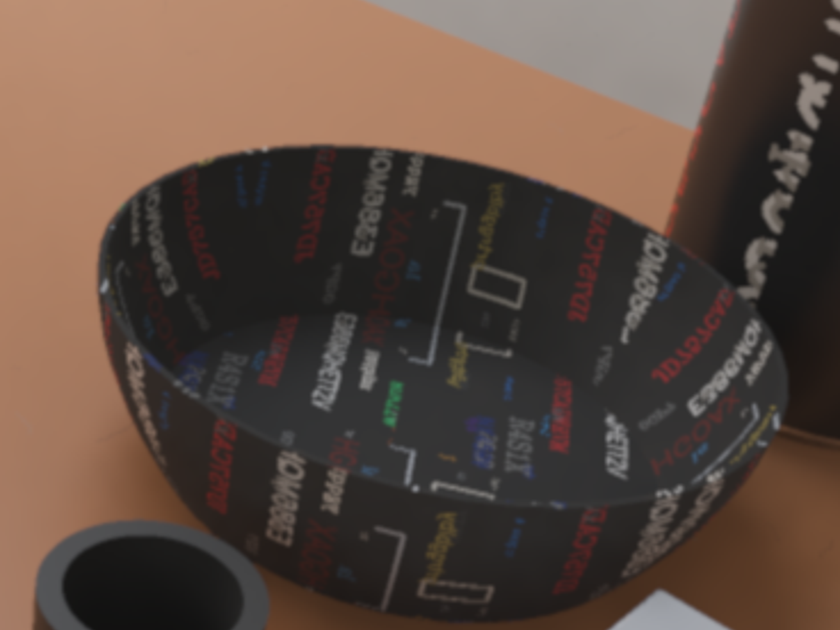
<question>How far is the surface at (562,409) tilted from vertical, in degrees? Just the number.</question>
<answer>90</answer>
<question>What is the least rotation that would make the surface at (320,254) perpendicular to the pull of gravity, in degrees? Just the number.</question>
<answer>64</answer>
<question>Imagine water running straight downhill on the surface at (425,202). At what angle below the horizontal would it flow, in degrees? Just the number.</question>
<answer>75</answer>
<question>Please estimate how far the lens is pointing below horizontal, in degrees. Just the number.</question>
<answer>29</answer>
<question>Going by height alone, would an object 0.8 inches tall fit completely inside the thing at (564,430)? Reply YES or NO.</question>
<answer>YES</answer>
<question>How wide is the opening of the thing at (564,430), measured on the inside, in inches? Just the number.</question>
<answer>4.8</answer>
